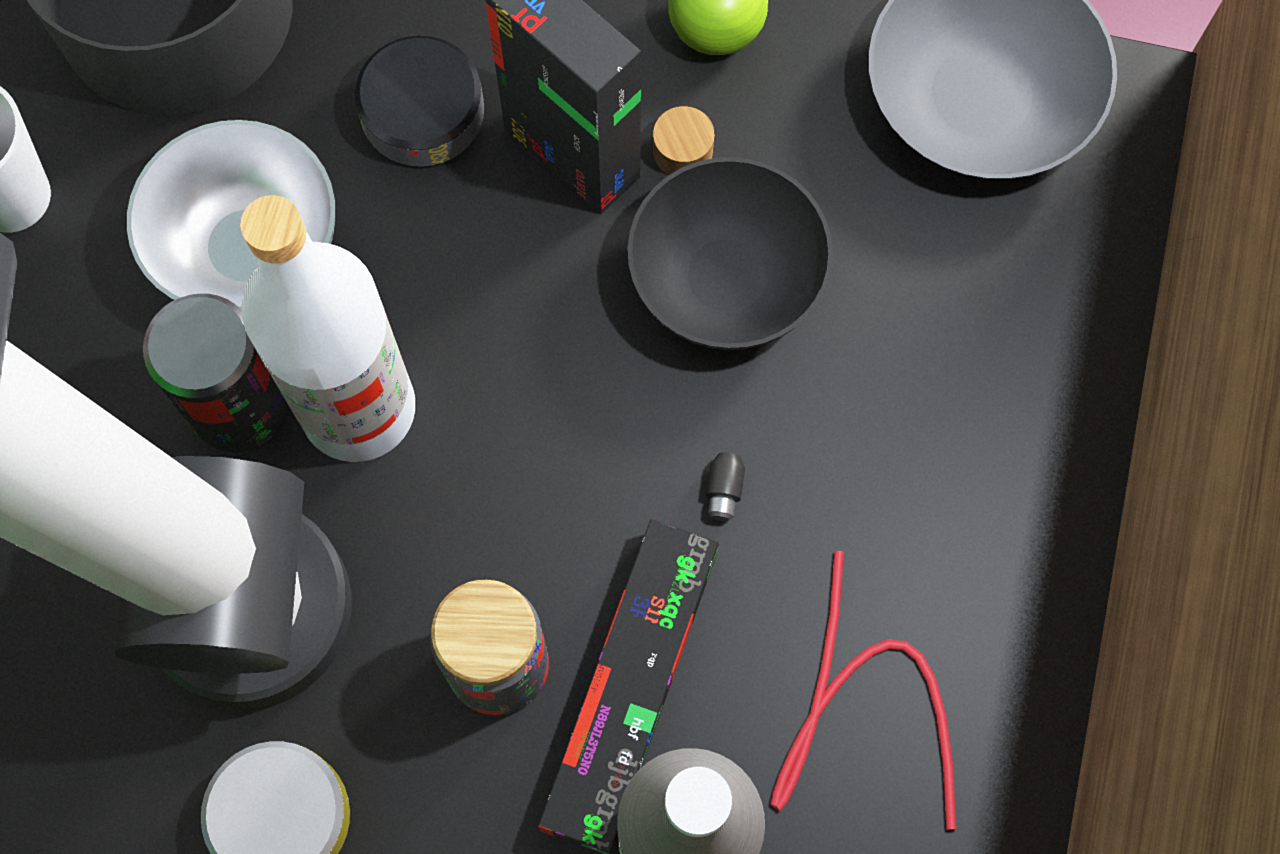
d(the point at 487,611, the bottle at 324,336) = 18.2 cm
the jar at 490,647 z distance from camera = 104.4 cm
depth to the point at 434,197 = 125.3 cm
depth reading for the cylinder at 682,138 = 123.7 cm
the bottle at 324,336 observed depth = 100.4 cm
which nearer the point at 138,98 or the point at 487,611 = The point at 487,611
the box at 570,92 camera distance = 111.3 cm
